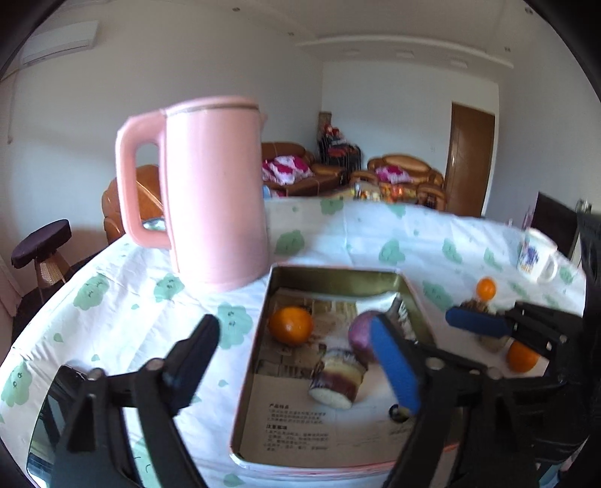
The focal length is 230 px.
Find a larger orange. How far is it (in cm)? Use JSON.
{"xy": [291, 324], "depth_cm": 19.4}
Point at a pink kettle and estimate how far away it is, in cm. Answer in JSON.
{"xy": [207, 141], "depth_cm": 20.2}
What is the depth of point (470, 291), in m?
0.282
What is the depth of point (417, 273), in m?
0.326
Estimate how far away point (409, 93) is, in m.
3.014
